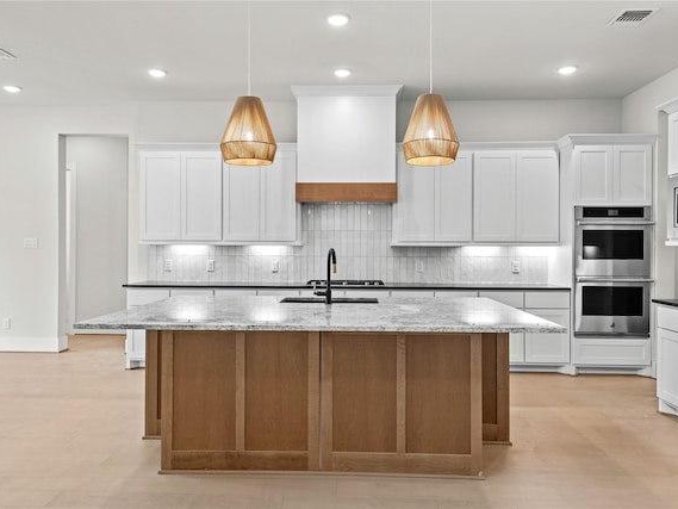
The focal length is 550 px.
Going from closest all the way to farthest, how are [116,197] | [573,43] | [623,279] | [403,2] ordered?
1. [403,2]
2. [573,43]
3. [623,279]
4. [116,197]

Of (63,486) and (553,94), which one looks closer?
(63,486)

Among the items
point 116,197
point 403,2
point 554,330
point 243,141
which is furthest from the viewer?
point 116,197

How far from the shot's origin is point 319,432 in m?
2.95

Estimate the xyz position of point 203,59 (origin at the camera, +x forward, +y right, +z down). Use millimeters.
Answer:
(4780, -1177, -1694)

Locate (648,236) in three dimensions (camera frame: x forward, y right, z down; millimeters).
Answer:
(5394, 3029, -175)

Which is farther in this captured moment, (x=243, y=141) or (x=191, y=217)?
(x=191, y=217)

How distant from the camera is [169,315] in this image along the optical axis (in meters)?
2.90

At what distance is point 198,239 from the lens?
5.82 m

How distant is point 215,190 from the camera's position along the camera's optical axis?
5.80 metres

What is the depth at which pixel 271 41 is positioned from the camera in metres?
4.33

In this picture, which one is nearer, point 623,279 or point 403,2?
point 403,2

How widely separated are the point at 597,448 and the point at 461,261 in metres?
2.92

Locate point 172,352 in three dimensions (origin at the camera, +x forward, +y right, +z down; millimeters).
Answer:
(2935, -888, 520)

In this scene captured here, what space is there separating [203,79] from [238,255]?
6.23 ft

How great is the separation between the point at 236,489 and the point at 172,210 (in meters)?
3.68

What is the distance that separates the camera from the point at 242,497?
2.68 meters

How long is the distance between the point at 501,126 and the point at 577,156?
3.20 feet

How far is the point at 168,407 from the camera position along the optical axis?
2.93m

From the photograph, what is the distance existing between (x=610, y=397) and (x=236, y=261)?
391 centimetres

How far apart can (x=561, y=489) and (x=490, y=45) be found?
3.30 meters

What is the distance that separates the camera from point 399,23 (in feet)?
13.2

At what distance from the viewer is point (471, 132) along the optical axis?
6.09 metres
